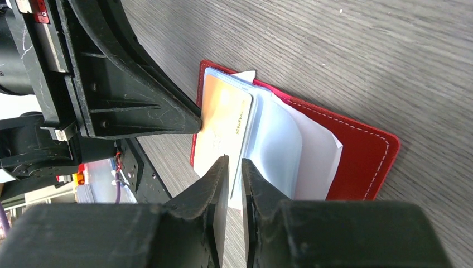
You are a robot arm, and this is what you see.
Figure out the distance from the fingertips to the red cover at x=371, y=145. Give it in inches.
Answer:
3.0 inches
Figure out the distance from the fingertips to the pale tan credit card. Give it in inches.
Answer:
1.9 inches
